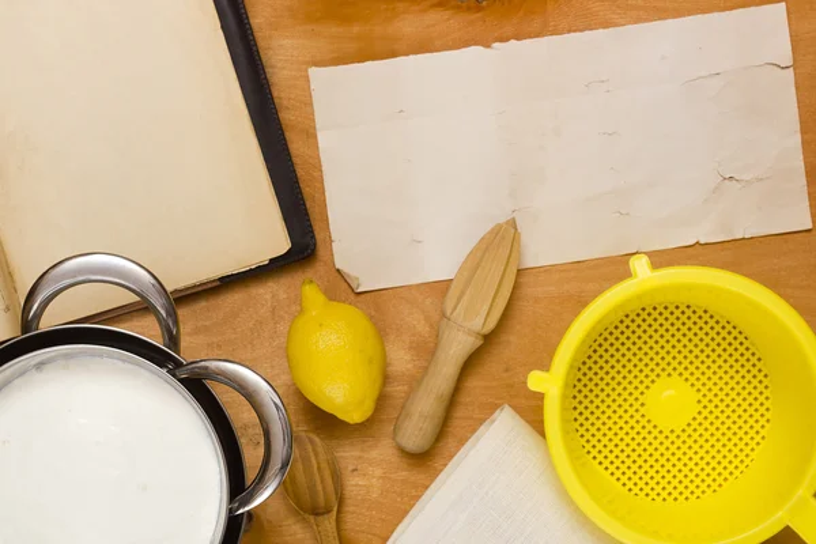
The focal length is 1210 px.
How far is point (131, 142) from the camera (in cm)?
82.0
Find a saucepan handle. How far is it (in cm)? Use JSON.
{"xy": [102, 275], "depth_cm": 68.7}
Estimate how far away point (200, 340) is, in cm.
83.1
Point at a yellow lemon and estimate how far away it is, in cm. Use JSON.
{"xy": [336, 355], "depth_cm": 77.2}
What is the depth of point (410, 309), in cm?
83.2
